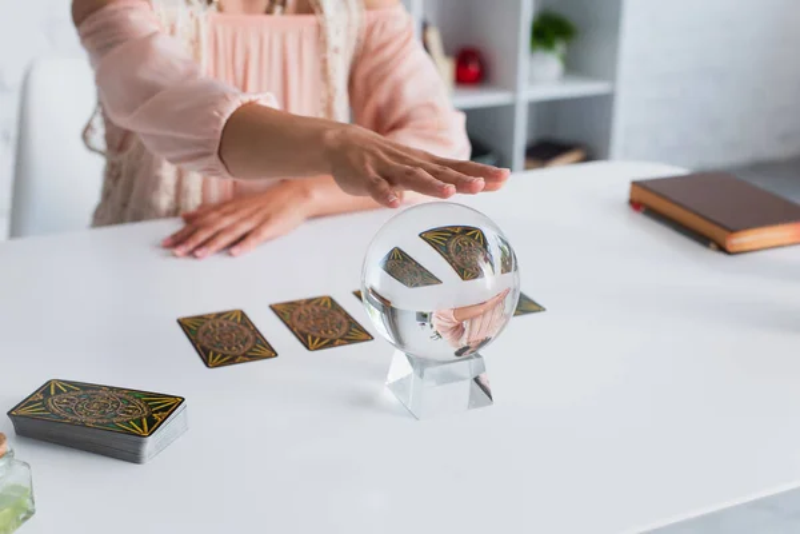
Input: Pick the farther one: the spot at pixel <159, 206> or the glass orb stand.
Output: spot at pixel <159, 206>
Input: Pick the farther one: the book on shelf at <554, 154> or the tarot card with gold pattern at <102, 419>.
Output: book on shelf
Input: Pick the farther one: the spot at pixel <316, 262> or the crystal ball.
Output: spot at pixel <316, 262>
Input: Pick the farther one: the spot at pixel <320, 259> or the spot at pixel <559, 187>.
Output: spot at pixel <559, 187>
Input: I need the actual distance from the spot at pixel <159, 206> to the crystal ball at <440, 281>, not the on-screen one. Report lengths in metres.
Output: 0.58
